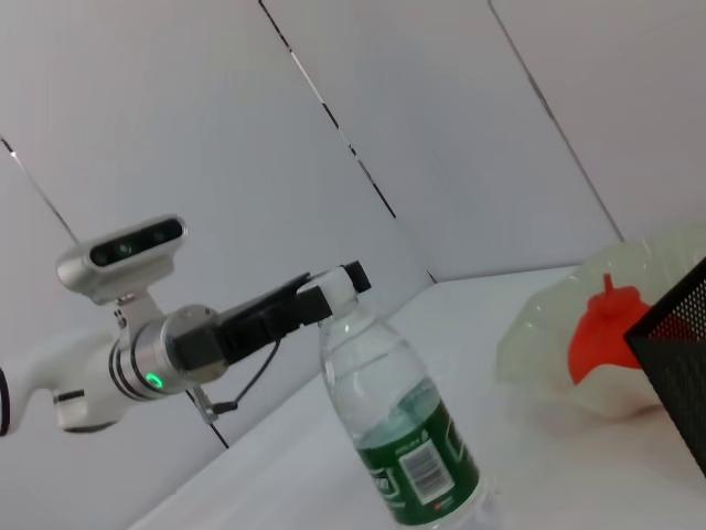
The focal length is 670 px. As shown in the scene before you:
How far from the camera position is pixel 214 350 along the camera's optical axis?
0.41 m

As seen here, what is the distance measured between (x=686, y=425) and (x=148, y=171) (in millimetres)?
755

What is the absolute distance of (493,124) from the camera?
74.6 cm

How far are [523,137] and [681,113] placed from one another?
0.19 metres

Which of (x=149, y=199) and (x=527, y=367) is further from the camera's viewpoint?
(x=149, y=199)

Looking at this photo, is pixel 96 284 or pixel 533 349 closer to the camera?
pixel 96 284

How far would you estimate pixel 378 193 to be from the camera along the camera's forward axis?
1037mm

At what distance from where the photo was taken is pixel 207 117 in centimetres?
93.7

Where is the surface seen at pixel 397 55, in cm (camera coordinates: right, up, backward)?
(4.5, 25.4, -80.9)

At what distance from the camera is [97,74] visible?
0.88m

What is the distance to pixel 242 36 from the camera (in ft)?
3.15

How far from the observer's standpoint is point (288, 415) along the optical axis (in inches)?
34.82

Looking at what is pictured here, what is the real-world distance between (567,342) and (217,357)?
285 mm

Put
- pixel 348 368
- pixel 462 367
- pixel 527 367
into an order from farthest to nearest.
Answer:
pixel 462 367
pixel 527 367
pixel 348 368

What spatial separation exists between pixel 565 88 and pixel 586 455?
1.163 feet

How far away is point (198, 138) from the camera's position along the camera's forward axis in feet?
3.05

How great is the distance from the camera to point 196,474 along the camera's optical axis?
0.91 meters

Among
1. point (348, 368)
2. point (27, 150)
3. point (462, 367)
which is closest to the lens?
point (348, 368)

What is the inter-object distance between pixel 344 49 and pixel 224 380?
1.571 feet

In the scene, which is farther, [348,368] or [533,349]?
[533,349]

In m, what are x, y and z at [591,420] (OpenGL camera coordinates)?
(0.165, -0.110, -0.481)

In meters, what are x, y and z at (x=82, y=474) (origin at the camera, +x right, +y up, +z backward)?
(-0.349, -0.261, -0.848)

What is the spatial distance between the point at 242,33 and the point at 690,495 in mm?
828
